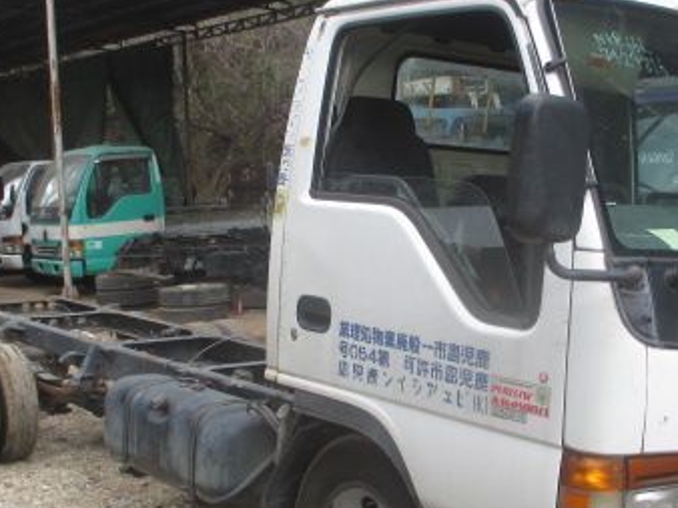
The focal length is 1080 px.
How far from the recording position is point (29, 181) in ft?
53.4

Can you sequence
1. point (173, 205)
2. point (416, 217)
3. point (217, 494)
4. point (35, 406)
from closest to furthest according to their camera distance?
point (416, 217) → point (217, 494) → point (35, 406) → point (173, 205)

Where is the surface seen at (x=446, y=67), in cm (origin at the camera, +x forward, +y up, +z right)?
(390, 67, 39)

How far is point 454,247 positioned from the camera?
126 inches

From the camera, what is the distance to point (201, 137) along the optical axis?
28.7 m

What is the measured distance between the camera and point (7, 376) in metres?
6.29

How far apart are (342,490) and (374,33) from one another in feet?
5.05

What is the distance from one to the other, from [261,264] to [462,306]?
34.3 feet

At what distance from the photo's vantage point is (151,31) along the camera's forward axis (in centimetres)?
2277

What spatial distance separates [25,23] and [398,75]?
20875 millimetres

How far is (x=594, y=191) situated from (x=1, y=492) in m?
4.36

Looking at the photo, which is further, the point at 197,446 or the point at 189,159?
the point at 189,159

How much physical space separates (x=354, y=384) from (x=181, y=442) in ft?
3.78

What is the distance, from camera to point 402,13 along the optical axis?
3.46 meters

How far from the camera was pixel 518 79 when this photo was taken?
3290 millimetres

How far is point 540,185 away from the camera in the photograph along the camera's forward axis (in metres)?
2.54

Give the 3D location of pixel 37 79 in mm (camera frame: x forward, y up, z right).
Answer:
(28965, 4498, -7785)

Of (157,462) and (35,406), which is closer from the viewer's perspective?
(157,462)

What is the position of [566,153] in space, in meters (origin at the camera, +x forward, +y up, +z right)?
(2.55, 0.24, 0.54)

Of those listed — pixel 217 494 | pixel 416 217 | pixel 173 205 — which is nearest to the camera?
pixel 416 217

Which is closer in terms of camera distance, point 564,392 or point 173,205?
point 564,392

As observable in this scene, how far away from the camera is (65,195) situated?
14128mm

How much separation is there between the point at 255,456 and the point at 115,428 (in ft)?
3.43
